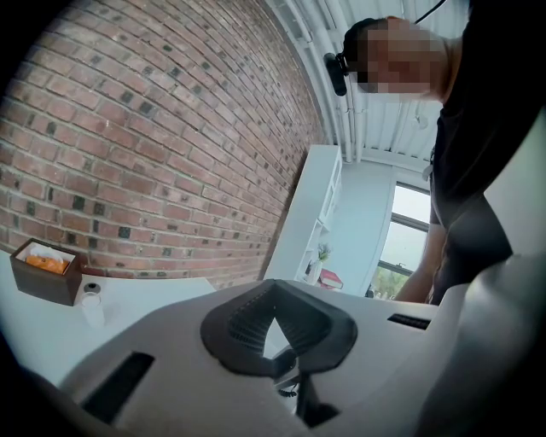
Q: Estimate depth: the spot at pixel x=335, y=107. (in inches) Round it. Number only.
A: 45
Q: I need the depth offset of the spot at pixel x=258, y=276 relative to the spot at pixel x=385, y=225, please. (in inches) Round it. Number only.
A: -21
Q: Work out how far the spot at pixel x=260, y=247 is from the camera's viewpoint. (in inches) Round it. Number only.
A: 39
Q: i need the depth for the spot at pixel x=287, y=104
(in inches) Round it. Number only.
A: 30
